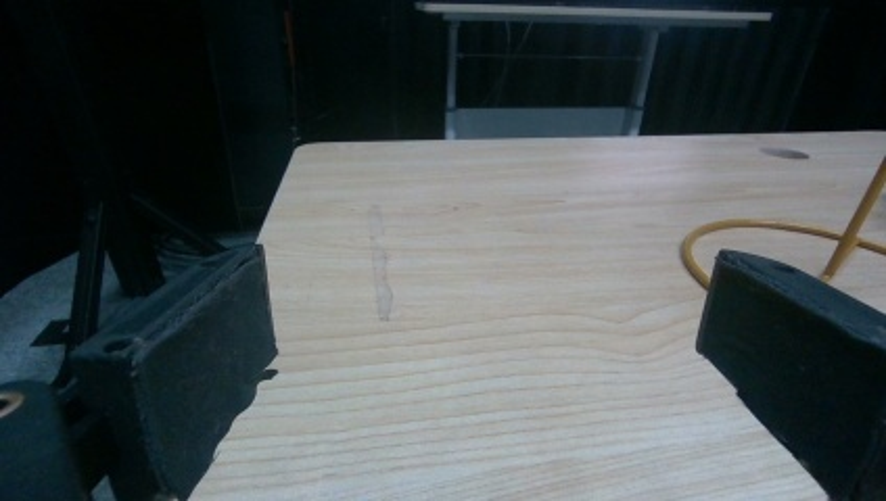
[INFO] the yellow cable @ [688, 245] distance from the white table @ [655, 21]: 122.1 cm.
